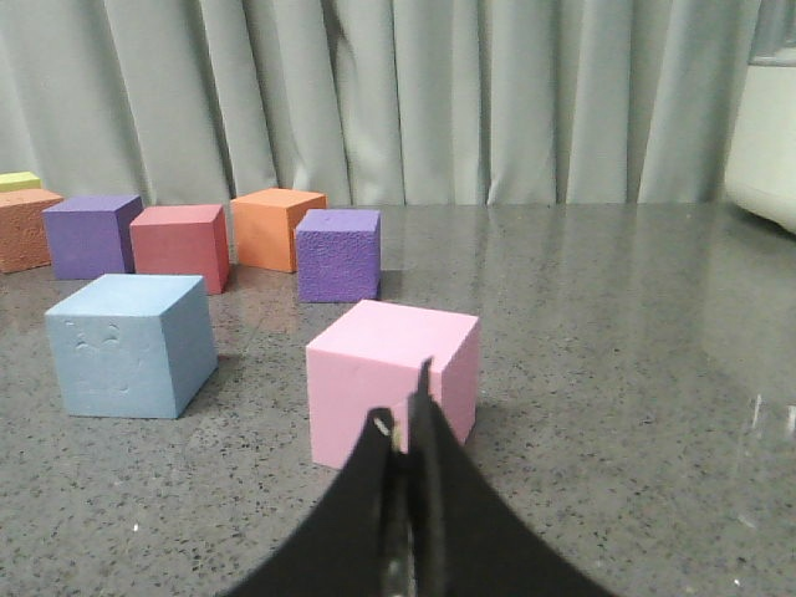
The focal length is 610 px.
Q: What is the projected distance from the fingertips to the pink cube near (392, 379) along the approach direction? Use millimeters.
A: 123 millimeters
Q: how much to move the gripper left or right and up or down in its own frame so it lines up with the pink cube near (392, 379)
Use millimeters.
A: left 5 millimeters and down 54 millimeters
